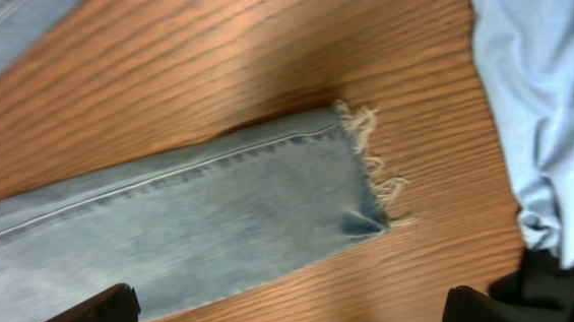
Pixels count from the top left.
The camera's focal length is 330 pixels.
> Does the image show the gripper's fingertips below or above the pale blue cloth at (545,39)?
Below
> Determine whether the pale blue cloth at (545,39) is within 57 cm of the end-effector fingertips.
Yes
